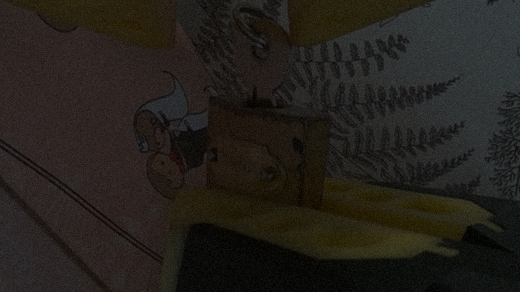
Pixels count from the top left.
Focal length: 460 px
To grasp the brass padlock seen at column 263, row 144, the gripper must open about 0.7 in.
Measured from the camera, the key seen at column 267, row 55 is 3.8 in away.
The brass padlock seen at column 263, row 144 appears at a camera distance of 3.5 in.
